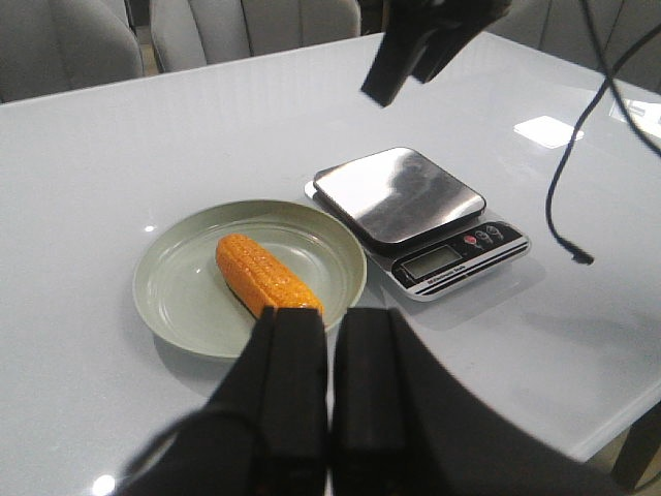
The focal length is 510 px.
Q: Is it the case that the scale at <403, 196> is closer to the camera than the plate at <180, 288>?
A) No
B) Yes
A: A)
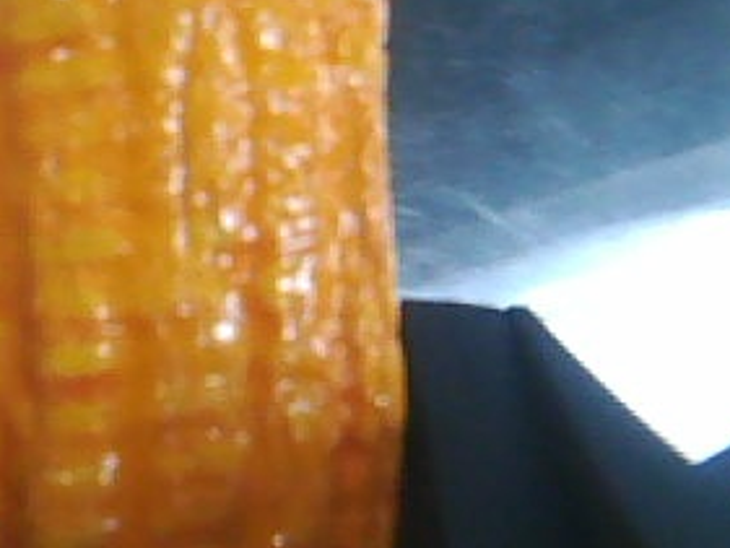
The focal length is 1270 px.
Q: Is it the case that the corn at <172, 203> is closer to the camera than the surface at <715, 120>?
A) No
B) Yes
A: B)
